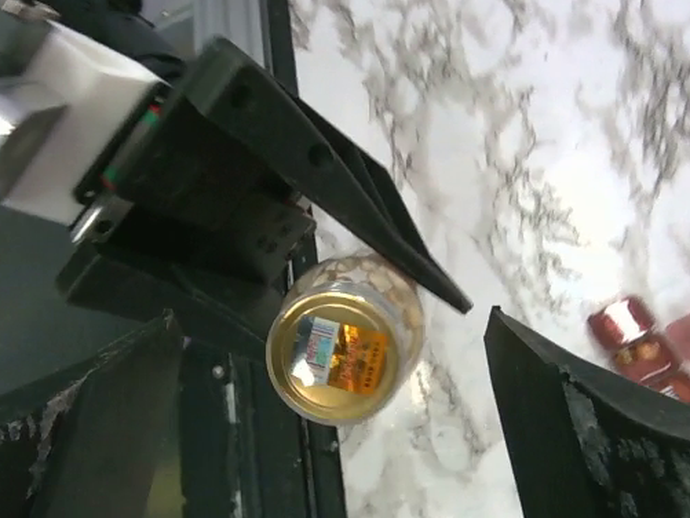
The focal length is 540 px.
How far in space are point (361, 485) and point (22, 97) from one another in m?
0.386

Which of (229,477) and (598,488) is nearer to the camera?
(598,488)

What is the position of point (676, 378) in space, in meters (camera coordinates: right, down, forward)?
(0.219, 0.079, 0.351)

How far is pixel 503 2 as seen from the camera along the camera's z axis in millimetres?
498

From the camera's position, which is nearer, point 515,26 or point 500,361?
point 500,361

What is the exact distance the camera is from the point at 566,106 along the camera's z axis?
1.473ft

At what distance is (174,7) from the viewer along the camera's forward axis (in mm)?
677

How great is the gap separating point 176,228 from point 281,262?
6.0 cm

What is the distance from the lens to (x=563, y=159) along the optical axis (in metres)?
0.439

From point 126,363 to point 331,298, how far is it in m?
0.057

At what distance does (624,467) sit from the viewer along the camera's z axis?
7.2cm

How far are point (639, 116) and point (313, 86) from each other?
1.012 feet

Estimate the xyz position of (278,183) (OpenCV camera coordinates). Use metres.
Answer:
(-0.027, -0.031, 0.221)

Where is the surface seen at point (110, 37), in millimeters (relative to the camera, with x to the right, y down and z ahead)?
(-96, -91, 221)

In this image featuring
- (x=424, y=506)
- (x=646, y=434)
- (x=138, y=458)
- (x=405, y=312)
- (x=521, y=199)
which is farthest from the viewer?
(x=521, y=199)

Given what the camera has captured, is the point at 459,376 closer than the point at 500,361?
No

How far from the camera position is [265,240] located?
234mm

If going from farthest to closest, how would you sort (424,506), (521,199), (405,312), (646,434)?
(521,199), (424,506), (405,312), (646,434)

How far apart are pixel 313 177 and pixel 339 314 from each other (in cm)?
5.5

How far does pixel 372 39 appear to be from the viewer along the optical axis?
1.793 ft

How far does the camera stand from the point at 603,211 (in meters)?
0.416

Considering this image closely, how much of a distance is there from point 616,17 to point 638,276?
22.7cm

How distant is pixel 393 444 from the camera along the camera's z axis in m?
0.434
